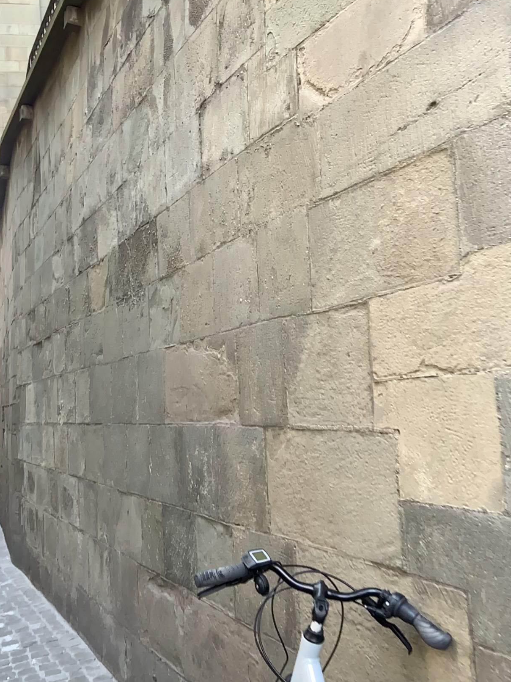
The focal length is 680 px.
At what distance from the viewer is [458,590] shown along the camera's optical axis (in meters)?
1.53

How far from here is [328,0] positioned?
2.00 m

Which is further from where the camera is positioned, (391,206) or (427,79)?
(391,206)

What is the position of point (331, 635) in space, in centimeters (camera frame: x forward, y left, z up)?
(192, -21, -83)

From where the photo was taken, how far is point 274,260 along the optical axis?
87.5 inches

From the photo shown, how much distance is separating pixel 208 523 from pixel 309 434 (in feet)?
2.75

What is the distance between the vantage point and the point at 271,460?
2.23m

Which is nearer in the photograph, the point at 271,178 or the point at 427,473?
the point at 427,473

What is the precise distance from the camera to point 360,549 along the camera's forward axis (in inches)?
71.7

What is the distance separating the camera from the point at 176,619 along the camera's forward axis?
2.93 meters

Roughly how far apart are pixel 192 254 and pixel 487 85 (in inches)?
61.8

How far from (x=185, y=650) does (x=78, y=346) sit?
7.36ft

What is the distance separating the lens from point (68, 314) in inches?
185

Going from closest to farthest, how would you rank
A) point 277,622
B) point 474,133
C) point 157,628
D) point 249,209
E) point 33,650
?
point 474,133 < point 277,622 < point 249,209 < point 157,628 < point 33,650

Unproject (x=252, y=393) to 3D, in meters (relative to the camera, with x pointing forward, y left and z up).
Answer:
(2.33, 0.01, -0.18)

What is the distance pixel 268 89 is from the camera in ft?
7.48

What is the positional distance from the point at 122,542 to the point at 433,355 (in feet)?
8.27

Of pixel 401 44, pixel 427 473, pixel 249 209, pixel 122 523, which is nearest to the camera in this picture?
pixel 427 473

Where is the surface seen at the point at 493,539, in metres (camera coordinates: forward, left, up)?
(1.44, -0.50, -0.42)

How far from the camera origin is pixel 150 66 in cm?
326

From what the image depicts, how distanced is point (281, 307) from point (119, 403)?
5.86ft

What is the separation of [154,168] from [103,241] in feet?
2.86

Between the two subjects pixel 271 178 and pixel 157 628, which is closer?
pixel 271 178
